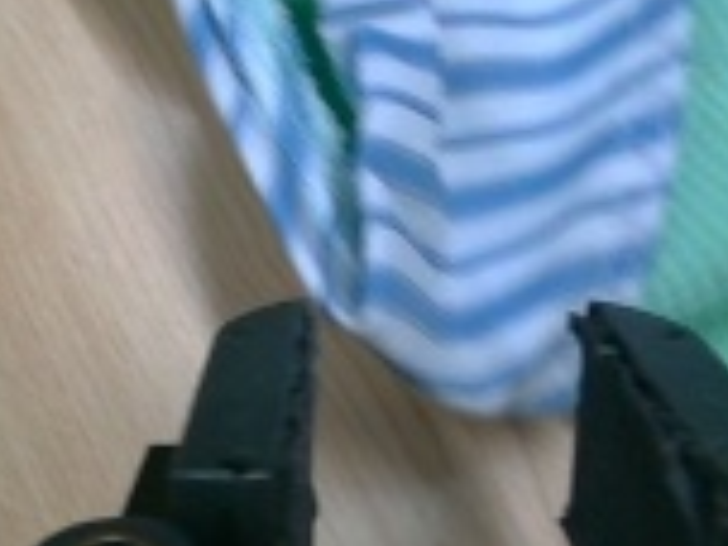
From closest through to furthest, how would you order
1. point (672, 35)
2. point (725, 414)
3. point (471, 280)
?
point (725, 414) < point (471, 280) < point (672, 35)

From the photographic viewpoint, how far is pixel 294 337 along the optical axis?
9.4 cm

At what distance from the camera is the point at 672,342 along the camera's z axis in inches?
3.65

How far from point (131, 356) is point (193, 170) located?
2.9 centimetres

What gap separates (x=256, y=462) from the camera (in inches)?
2.88

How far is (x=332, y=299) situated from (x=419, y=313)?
1.1 cm

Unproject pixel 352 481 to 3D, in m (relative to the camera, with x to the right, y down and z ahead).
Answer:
(-0.002, 0.027, 0.133)

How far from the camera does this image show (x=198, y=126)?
15.3cm

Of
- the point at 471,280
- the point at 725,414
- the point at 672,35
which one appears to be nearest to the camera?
the point at 725,414

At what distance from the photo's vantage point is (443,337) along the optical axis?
0.429 ft

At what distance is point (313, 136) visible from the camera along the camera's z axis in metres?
0.135

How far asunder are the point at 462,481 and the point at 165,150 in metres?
0.063

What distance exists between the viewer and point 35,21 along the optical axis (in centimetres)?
15.8

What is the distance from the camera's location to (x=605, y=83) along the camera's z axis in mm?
149

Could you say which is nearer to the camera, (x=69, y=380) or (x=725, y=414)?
(x=725, y=414)

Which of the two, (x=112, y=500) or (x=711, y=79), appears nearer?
(x=112, y=500)

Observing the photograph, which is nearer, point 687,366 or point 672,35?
point 687,366

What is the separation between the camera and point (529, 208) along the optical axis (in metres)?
0.140

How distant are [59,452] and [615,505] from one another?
0.074 meters

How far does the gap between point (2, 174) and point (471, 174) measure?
6.6 cm

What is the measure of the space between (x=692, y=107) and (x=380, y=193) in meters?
0.052

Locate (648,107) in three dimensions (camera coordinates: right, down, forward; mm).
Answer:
(40, -23, 148)

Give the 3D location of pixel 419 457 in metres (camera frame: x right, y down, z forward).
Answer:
(0.007, 0.024, 0.135)
